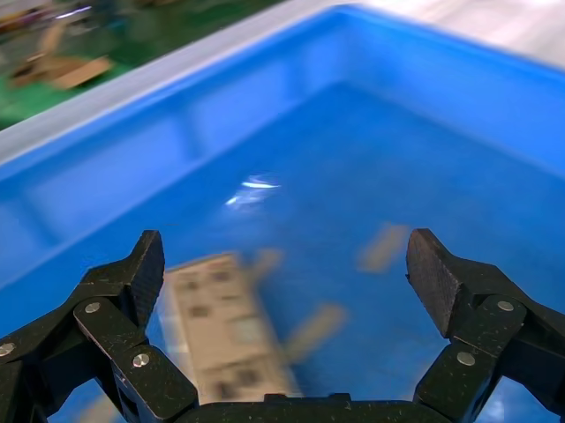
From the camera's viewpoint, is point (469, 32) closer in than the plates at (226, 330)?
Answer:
no
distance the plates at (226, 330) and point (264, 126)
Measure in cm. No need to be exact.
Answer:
The estimated distance from point (264, 126) to the plates at (226, 330) is 20 cm.
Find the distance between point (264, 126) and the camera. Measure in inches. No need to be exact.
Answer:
Measured from the camera, point (264, 126) is 13 in away.
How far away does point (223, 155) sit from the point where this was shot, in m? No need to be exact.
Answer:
The distance from the camera to point (223, 155) is 0.32 m.
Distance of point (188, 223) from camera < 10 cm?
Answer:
no
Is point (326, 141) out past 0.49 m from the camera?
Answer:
no
